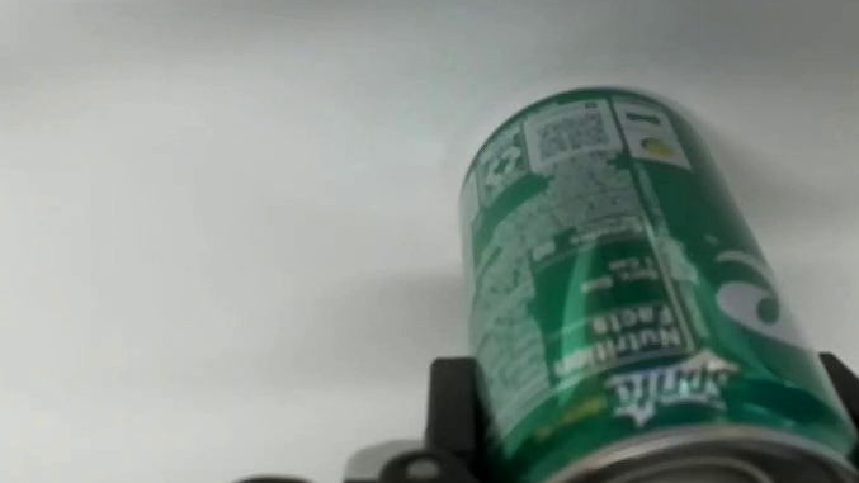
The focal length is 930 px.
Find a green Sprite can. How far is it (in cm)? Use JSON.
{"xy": [674, 435], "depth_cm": 12.3}
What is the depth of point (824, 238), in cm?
23.6
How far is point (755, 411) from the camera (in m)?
0.13
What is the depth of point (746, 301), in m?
0.14
